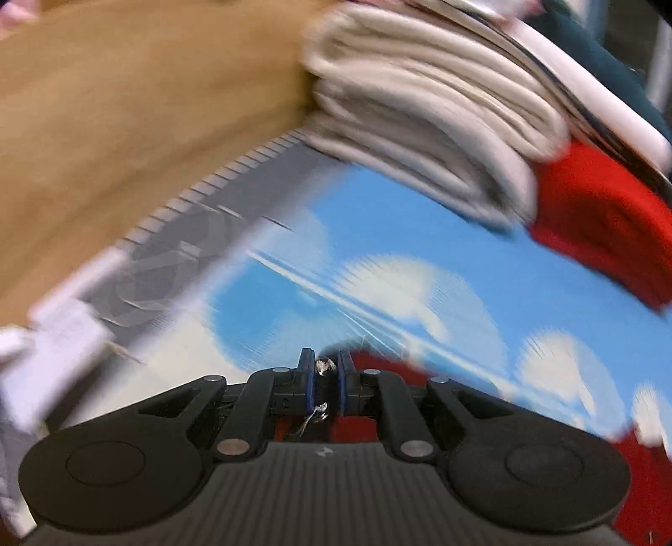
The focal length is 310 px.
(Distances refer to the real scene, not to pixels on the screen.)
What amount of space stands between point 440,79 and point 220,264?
56.2 cm

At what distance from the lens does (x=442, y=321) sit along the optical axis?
0.433m

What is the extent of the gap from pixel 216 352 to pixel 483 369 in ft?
1.159

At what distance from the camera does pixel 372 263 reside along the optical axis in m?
0.496

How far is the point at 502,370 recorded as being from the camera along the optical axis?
384mm

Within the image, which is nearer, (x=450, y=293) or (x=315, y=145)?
(x=450, y=293)

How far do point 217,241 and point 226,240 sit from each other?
0.051 ft

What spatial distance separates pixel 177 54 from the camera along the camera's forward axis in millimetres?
367

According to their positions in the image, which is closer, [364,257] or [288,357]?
[288,357]

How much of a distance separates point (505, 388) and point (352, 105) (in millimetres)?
624

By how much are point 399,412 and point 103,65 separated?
50.7cm

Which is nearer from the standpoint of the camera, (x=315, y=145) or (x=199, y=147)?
(x=199, y=147)

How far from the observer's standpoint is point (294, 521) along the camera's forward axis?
4.1 centimetres

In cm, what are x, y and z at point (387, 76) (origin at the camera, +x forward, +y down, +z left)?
(54.8, -42.9, -12.4)

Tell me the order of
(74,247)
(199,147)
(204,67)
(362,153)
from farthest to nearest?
(362,153), (199,147), (204,67), (74,247)

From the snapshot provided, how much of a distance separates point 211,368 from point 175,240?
24.4 cm

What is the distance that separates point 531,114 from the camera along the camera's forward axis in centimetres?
48.8

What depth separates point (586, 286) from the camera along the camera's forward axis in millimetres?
530

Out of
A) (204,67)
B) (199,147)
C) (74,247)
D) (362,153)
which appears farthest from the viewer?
(362,153)

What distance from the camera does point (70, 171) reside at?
1.022 feet

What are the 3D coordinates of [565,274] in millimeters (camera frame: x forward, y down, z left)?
(546, -17, -523)

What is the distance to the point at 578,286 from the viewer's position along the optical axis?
1.724ft

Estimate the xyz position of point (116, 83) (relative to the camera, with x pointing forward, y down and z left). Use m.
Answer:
(0.307, -0.284, 0.302)
